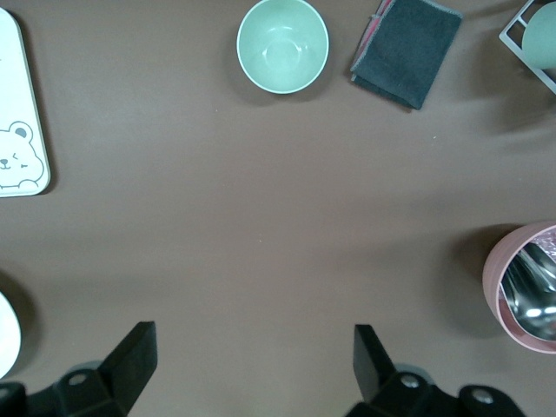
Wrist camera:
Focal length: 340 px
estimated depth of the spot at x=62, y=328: 57.3 cm.
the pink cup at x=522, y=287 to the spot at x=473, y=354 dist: 15.3 cm.
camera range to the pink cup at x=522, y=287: 52.1 cm.
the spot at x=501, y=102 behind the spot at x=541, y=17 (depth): 8.5 cm.
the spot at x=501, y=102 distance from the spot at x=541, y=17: 11.6 cm.
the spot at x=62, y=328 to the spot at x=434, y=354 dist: 64.8 cm.
